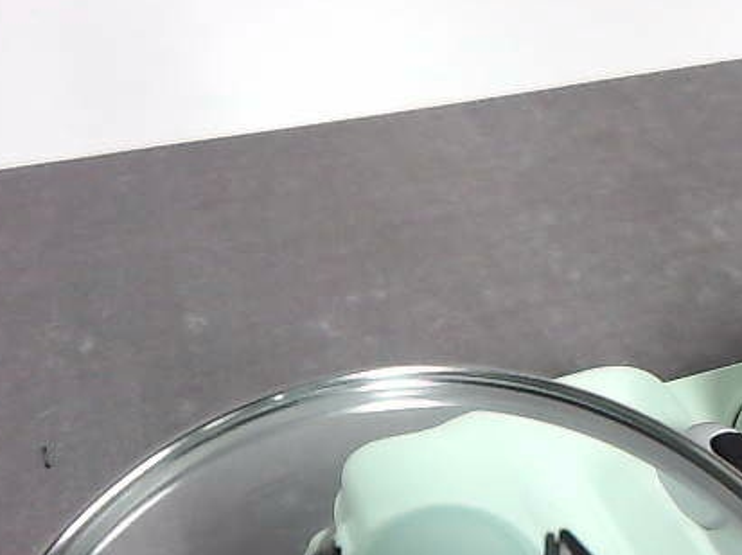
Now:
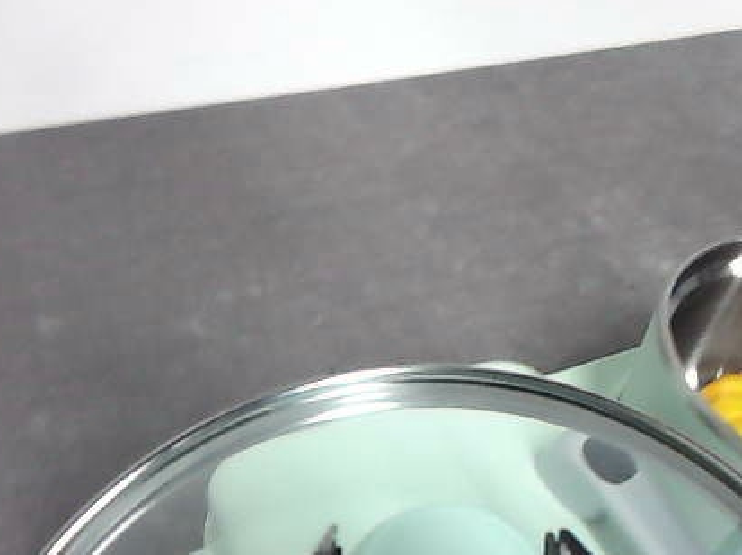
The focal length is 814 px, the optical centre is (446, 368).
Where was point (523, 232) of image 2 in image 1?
[641, 242]
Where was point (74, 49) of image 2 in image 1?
[221, 68]
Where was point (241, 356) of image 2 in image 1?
[367, 356]
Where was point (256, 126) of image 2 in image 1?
[382, 140]
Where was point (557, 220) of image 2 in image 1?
[676, 230]
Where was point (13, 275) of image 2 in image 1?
[164, 276]
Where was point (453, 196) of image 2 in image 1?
[571, 207]
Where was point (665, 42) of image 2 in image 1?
out of view
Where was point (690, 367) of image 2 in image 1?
out of view
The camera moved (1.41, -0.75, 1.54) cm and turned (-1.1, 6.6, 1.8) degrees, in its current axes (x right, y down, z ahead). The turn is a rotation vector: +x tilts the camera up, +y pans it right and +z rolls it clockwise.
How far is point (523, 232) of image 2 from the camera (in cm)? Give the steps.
In image 1: (641, 242)
Lens distortion: small
Corrected for the turn = (641, 242) rotated by (1.1, -6.6, -1.8) degrees = (540, 224)
Disparity in x = 540 - 523 = 17 px
Pixels from centre = 540 - 446 = 94 px
Depth = (focal length * move right - pixels from centre * move ahead) / disparity = (814 * 1.41 - 94 * 1.54) / 17 = (1147.74 - 144.76) / 17 = 1002.98 / 17 = 59.0 cm
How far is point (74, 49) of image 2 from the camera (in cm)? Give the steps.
In image 1: (221, 68)
Lens distortion: small
Corrected for the turn = (221, 68) rotated by (1.1, -6.6, -1.8) degrees = (104, 47)
Disparity in x = 104 - 74 = 30 px
Pixels from centre = 104 - 446 = -342 px
Depth = (focal length * move right - pixels from centre * move ahead) / disparity = (814 * 1.41 - (-342) * 1.54) / 30 = (1147.74 - (-526.68)) / 30 = 1674.42 / 30 = 55.8 cm
